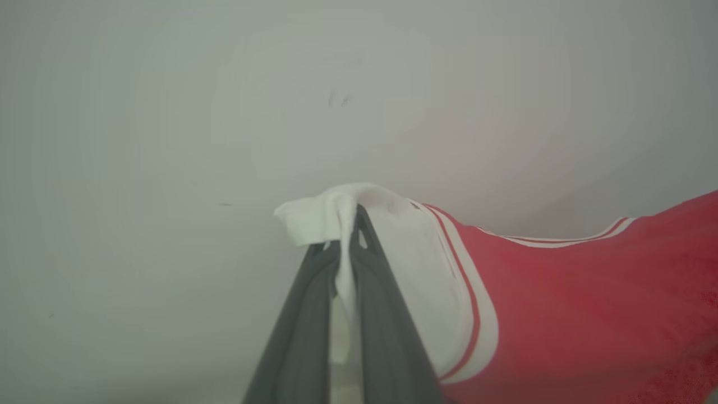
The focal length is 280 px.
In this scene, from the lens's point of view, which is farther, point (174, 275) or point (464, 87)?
point (174, 275)

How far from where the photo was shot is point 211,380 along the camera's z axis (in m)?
0.36

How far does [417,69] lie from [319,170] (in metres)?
0.12

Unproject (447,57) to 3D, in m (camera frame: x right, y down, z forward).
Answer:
(0.076, -0.113, 0.223)

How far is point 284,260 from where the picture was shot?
29.3 centimetres

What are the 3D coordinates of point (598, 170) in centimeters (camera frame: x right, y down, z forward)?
(26.3, -2.5, 28.5)

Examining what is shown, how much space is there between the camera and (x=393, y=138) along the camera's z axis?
248mm

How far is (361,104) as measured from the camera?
0.23 m

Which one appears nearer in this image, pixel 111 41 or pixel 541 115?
pixel 111 41

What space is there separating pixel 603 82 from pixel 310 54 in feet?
0.89

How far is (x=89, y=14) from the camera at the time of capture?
0.605 feet

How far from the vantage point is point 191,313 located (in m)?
0.32

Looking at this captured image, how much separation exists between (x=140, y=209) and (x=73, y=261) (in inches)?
4.24

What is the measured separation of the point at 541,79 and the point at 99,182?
406 mm

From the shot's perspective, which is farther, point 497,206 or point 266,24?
point 497,206

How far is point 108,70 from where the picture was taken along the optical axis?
20.1cm

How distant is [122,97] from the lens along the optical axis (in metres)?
0.21

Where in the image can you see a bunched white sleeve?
[415,264]
